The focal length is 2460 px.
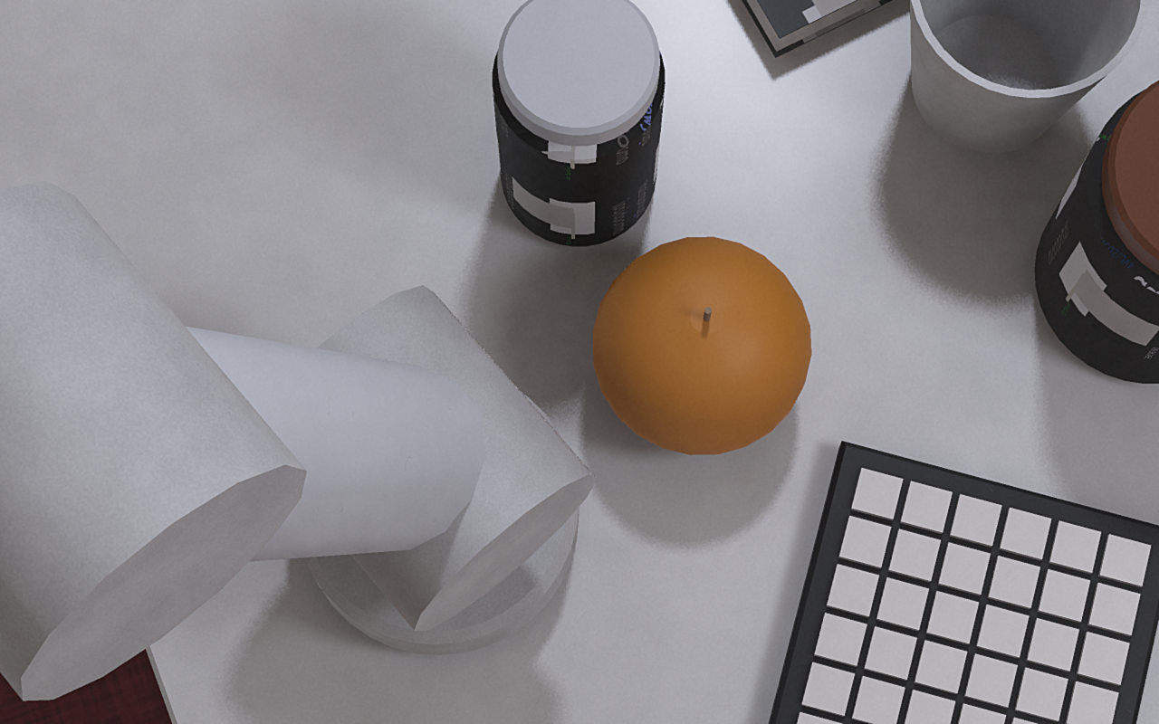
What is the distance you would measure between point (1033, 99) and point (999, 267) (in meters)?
0.099

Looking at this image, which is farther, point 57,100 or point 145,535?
point 57,100

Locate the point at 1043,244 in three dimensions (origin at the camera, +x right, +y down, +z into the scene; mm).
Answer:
(178, -45, 943)

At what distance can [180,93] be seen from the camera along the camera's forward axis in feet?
3.225

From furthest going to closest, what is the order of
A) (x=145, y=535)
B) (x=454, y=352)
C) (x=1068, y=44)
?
(x=1068, y=44), (x=454, y=352), (x=145, y=535)

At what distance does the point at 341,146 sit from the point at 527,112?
0.150 meters

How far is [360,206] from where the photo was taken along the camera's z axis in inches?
38.21

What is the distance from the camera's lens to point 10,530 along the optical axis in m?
0.517

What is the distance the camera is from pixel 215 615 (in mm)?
928

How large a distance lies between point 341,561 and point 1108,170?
0.306 meters

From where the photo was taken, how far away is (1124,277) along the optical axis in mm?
855

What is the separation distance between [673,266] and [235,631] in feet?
0.706

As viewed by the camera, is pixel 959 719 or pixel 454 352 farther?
pixel 959 719

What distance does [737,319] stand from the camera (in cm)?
88.2

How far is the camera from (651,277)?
35.13 inches

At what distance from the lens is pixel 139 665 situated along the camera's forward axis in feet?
5.451

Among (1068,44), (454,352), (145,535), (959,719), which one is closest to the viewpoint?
(145,535)

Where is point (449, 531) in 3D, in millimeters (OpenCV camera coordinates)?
(-42, 55, 792)

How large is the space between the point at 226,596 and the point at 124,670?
0.760 metres

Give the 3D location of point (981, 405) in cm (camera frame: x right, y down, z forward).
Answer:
(15.5, 1.7, 95.0)

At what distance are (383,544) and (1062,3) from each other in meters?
0.376

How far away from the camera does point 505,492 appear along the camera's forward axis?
79.4 centimetres
